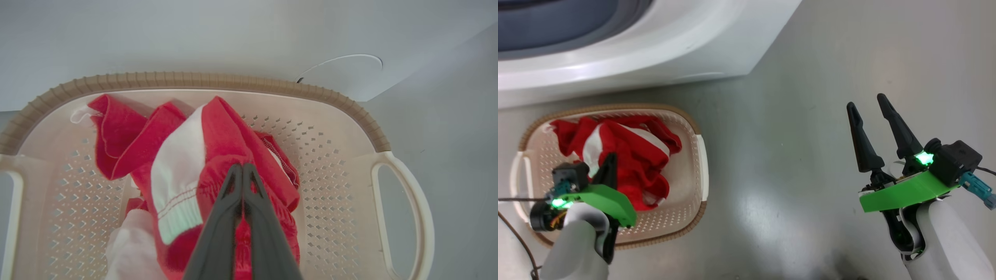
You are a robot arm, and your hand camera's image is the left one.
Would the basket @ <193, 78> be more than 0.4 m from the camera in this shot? no
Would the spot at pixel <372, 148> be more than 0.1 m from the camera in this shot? yes
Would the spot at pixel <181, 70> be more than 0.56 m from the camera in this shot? no
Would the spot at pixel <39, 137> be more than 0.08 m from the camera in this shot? yes
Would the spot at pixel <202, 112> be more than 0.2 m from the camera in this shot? no
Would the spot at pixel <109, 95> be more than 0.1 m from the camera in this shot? yes
